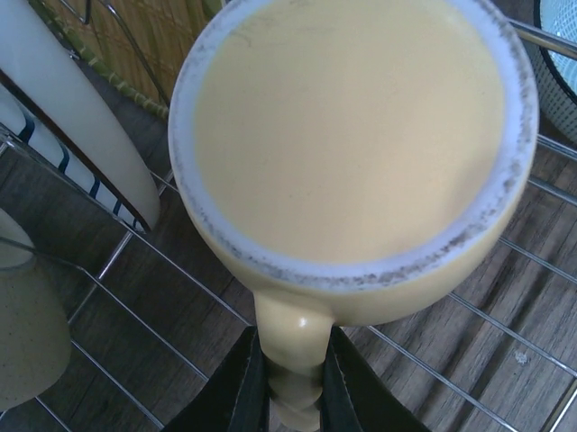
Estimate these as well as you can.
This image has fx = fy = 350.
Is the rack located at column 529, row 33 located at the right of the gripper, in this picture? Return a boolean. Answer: True
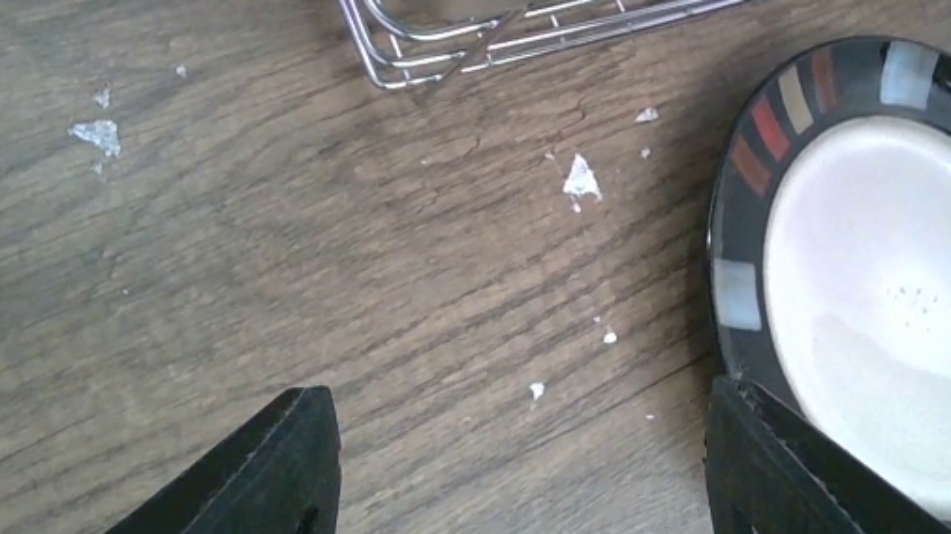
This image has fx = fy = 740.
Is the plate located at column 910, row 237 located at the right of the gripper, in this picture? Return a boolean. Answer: True
